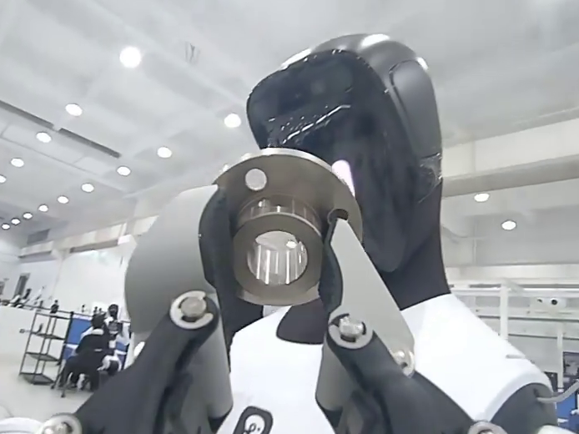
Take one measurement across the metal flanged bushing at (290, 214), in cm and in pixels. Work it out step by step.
True span ~ 5.3 cm
Endpoints: (278, 148), (308, 301)
Apparent span = sqrt((308 - 278)**2 + (301 - 148)**2) = 156 px
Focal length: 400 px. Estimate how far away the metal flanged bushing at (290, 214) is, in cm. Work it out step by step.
Depth = focal length * true span / apparent span = 400 * 5.3 / 156 = 13.6 cm
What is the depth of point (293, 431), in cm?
25.8
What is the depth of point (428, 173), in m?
0.35
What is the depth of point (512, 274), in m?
7.30
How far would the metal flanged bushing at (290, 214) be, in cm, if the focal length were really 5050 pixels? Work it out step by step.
Depth = focal length * true span / apparent span = 5050 * 5.3 / 156 = 171.6 cm
